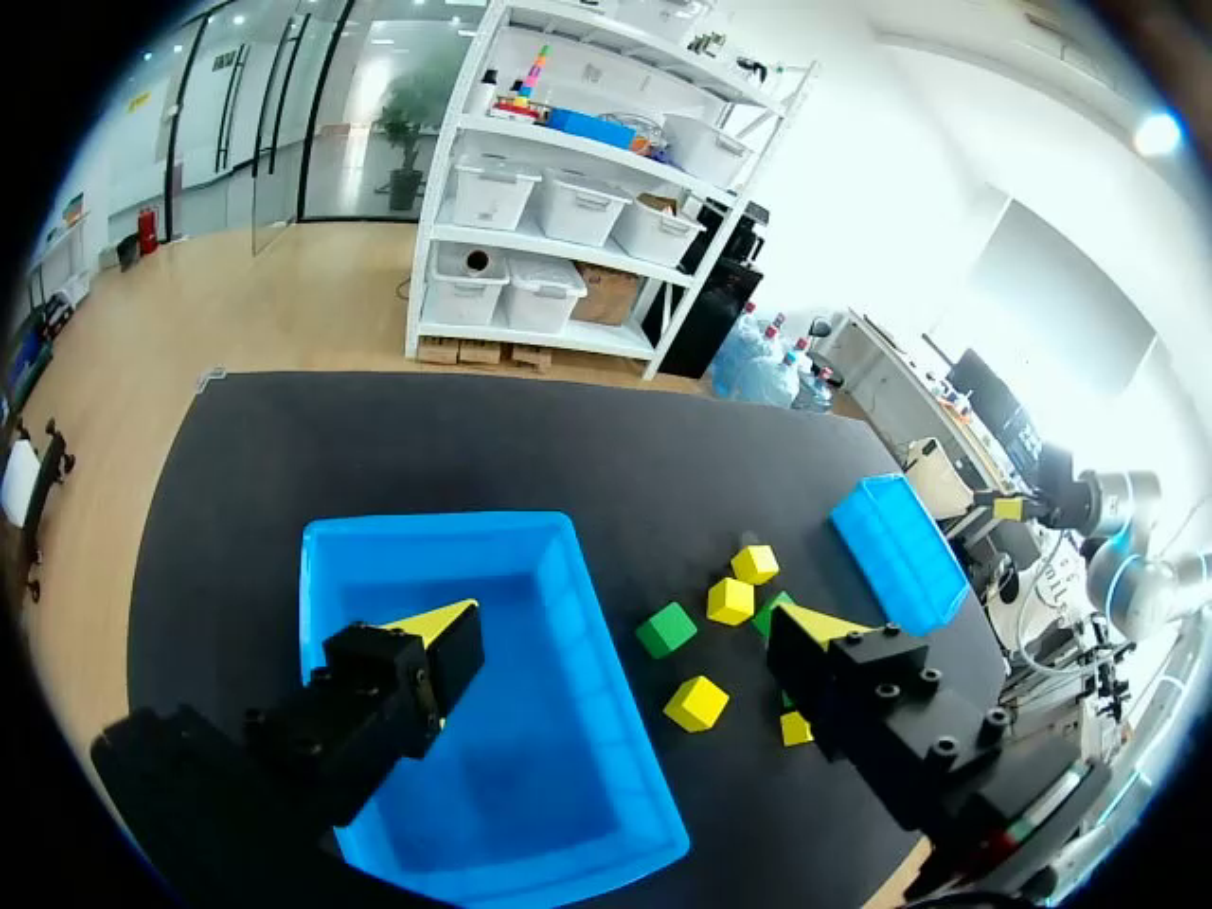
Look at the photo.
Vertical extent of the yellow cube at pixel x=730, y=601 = 2.9 centimeters
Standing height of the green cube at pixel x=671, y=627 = 2.7 centimeters
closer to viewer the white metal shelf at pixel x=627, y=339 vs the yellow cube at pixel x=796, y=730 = the yellow cube
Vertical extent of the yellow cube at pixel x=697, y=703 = 2.8 centimeters
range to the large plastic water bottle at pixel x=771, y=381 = 171.6 centimeters
